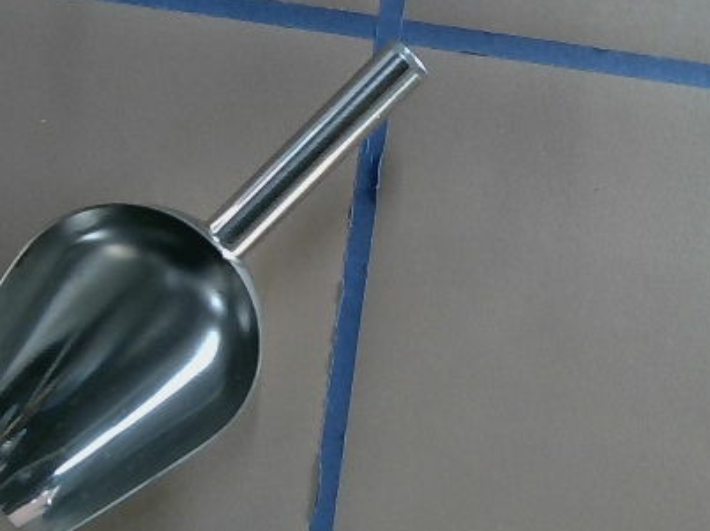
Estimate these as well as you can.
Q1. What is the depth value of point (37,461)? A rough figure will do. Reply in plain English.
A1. Approximately 0.31 m.

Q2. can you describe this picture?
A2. a shiny silver scoop lies on a plain greyish-brown surface marked with crossing strips of blue tape.

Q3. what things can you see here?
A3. a metal scoop and blue tape

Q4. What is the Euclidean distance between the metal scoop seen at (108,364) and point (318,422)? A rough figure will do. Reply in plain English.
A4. I'd say 0.09 m.

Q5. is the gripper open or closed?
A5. i can't tell, since no gripper fingers are clearly visible in the photo.

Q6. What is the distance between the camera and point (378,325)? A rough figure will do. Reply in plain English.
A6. Looks like 0.34 m.

